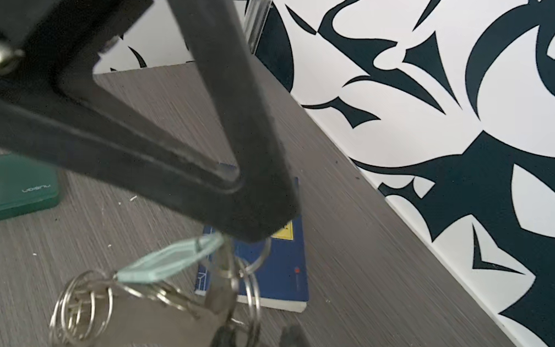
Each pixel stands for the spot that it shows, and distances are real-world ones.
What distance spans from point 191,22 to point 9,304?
402 mm

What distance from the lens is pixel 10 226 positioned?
39.7cm

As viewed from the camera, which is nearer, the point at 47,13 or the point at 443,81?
the point at 47,13

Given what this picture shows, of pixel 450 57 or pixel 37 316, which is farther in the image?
pixel 450 57

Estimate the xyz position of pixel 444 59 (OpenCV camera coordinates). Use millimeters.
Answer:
(246, -160, 547)

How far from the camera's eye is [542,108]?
477 mm

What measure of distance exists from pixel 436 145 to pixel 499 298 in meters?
0.226

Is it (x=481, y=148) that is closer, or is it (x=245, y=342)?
(x=245, y=342)

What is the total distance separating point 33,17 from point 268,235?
0.203 ft

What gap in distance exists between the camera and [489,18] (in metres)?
0.488

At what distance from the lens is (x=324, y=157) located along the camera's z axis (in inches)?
25.89

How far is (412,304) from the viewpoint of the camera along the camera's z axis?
1.717ft

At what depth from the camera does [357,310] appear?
0.487m

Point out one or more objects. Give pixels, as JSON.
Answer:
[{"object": "split ring", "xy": [250, 295]}, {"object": "keyring", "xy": [152, 327]}, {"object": "keys", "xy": [166, 262]}]

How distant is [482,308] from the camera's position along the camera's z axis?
56.5 cm

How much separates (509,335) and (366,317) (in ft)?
0.811

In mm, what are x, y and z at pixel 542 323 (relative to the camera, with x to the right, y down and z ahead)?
(362, 188, 547)

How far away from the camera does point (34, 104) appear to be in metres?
0.070
